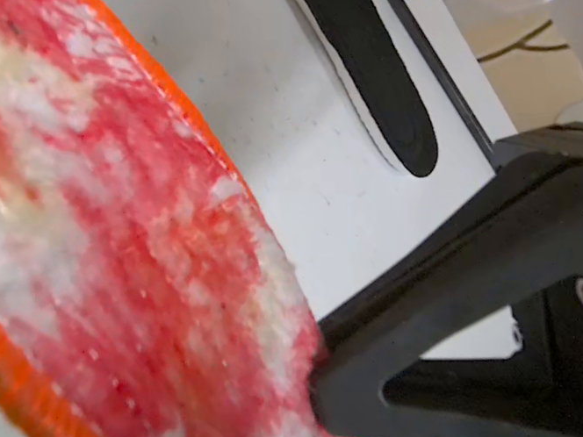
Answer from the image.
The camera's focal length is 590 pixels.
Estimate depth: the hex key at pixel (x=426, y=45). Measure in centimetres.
41.7 centimetres

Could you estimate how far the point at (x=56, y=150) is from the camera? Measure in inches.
3.2 inches

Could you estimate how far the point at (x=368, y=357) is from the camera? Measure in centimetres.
13.5 centimetres

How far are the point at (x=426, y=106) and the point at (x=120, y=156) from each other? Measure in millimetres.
324 millimetres

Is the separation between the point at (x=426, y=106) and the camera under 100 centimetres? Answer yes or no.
yes

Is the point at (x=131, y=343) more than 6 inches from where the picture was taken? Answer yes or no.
no

